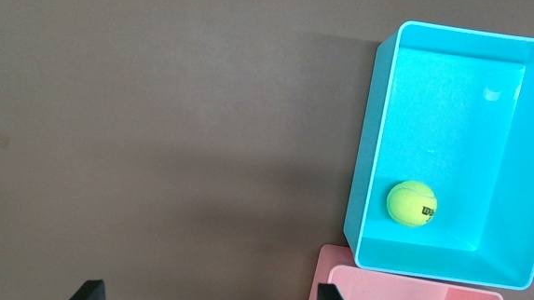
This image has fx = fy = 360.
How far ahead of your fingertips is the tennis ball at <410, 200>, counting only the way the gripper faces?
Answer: 13.4 inches
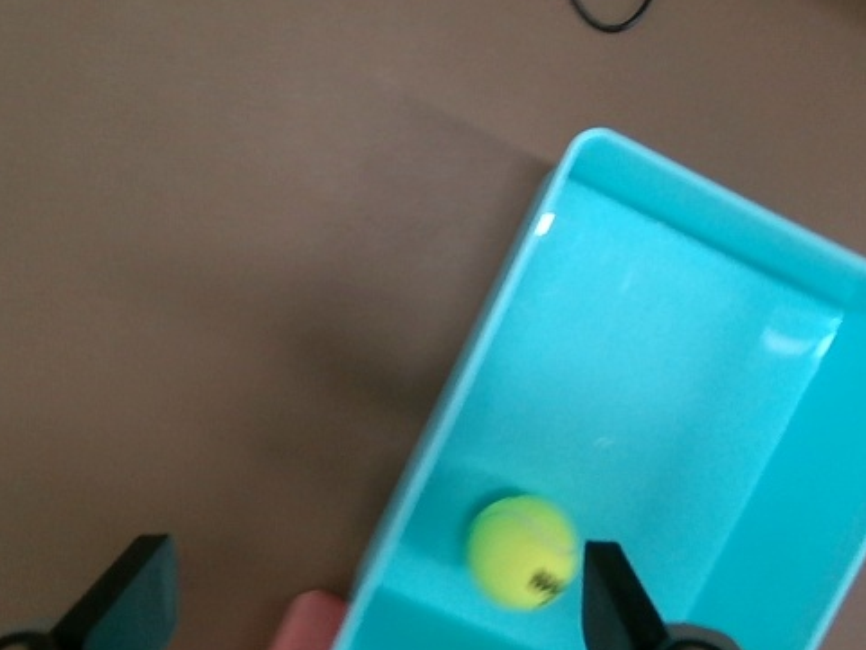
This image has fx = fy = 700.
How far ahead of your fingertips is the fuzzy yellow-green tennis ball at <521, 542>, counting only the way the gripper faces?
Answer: 9.2 inches
